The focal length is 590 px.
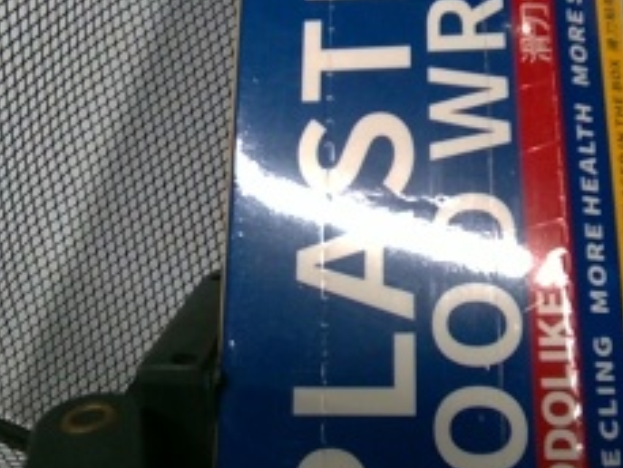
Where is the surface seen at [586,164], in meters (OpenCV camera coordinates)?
(0.037, -0.009, 0.076)

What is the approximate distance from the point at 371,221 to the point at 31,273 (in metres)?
0.174

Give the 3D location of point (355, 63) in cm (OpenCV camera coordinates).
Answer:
(0.6, -2.4, 8.4)

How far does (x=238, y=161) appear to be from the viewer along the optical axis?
8.5cm

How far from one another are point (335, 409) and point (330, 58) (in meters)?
0.048

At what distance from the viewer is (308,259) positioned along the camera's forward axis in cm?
8.1

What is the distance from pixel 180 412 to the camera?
0.250 ft

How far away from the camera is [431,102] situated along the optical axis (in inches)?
3.24

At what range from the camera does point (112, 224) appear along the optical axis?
213 millimetres

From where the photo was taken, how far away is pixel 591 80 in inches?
3.08

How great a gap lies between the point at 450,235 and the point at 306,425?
0.103 feet

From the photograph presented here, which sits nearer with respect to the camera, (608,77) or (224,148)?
(608,77)

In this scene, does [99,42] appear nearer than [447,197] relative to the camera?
No

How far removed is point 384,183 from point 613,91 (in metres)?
0.034

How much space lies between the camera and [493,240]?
0.077 meters

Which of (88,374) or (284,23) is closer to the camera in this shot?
(284,23)

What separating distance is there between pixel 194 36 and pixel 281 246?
15.2cm

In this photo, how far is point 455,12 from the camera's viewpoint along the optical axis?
0.084 m

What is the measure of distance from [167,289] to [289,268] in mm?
135

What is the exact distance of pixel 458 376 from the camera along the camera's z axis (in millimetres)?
75

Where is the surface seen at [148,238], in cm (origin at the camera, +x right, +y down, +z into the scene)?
(-5.5, 0.2, 21.0)
